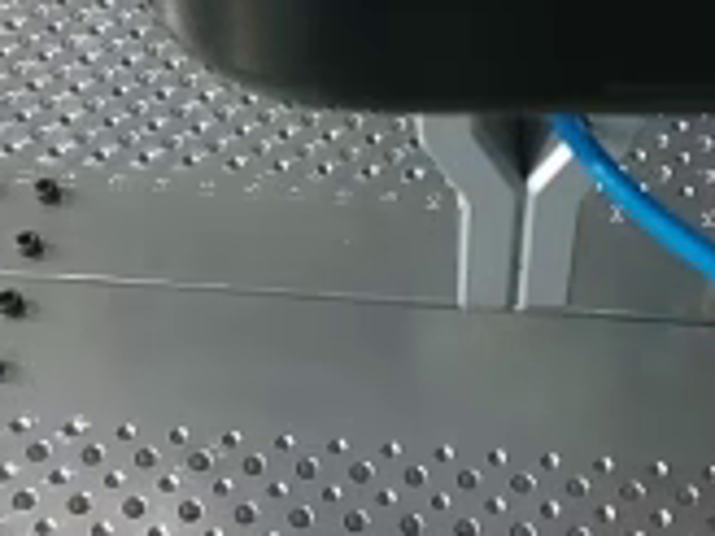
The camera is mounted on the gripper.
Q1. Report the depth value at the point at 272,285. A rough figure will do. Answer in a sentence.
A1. I'd say 548 mm.

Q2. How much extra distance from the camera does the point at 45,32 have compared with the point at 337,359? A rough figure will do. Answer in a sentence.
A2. It's 120 mm farther away.

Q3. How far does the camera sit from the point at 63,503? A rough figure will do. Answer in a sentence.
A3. The depth is 488 mm.

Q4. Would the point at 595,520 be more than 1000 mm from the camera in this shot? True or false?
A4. false

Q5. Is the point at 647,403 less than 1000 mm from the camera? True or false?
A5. true

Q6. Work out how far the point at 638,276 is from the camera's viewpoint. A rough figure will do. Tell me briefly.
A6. Estimated at 548 mm.

